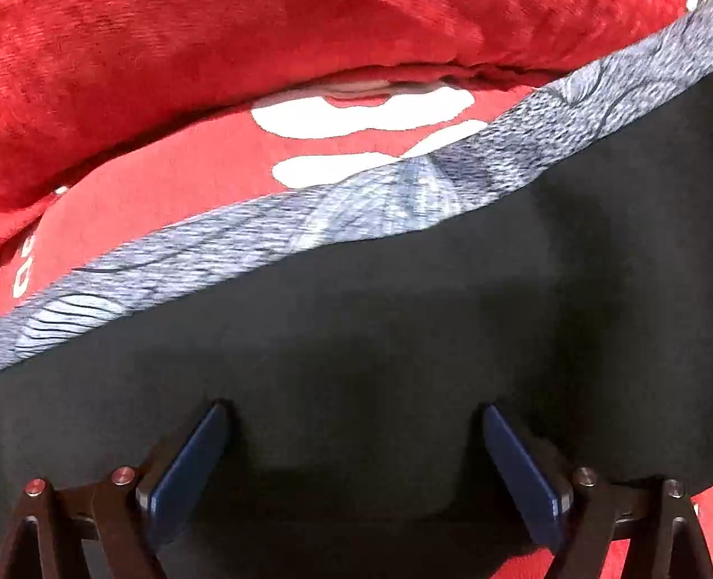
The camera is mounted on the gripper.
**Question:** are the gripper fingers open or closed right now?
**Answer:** The gripper fingers are open, with a clear gap between them.

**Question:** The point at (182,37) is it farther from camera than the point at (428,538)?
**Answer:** yes

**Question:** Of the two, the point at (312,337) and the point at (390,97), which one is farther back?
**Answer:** the point at (390,97)

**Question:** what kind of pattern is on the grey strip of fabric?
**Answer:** It has a mottled grey weave with curved lines and lighter rounded shapes filled with fine lines.

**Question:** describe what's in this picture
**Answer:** A gripper's two blue-padded fingers are over a black cloth with a grey patterned edge, lying on red fabric with white markings.

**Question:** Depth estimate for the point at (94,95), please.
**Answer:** 14.0cm

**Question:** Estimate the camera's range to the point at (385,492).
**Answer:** 11.0cm

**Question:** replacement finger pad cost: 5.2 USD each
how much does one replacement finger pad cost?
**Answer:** One replacement finger pad costs 5.2 USD.

